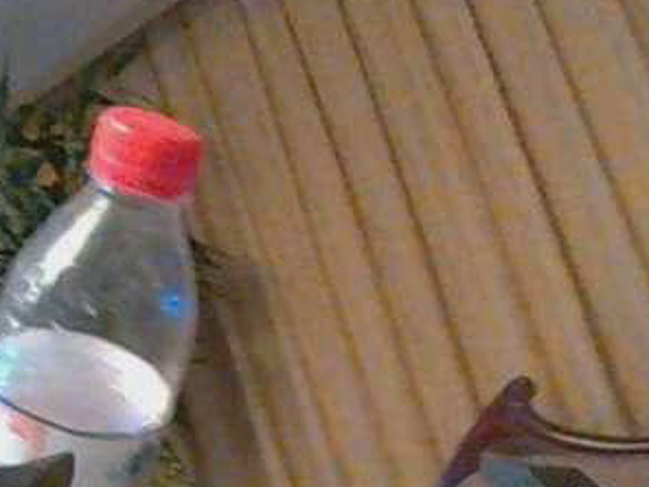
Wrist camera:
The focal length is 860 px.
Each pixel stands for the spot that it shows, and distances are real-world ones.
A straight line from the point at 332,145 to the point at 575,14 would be 76cm long.
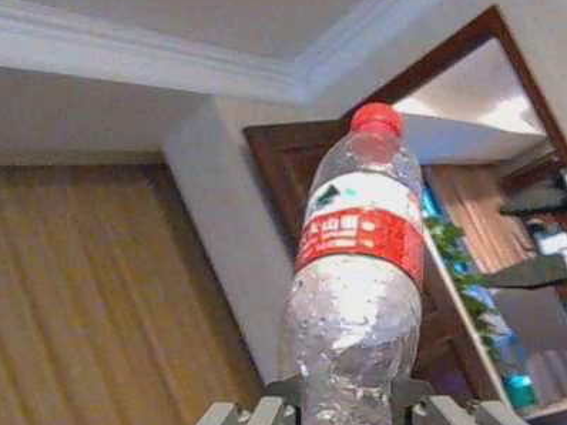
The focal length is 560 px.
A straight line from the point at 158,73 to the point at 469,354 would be 188cm long.
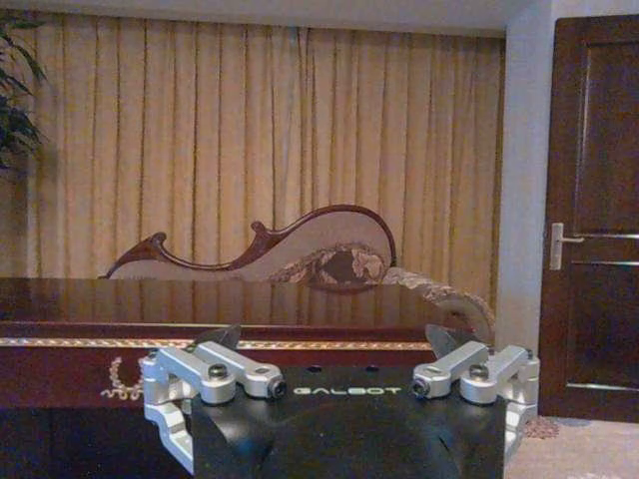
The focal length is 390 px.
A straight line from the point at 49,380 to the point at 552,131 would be 218cm long.
